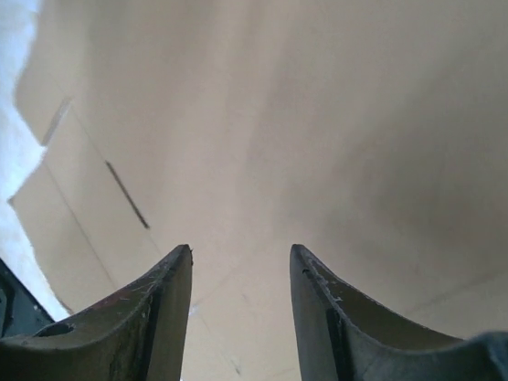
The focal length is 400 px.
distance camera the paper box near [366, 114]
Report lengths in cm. About 18.3 centimeters from the camera.
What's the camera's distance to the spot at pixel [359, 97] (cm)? The depth is 18.4 centimeters.
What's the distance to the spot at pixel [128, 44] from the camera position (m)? Around 0.259 meters.
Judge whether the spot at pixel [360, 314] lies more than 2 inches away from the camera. Yes.
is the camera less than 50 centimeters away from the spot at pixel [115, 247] Yes.
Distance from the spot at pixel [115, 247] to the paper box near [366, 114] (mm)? That's roughly 212 millimeters.
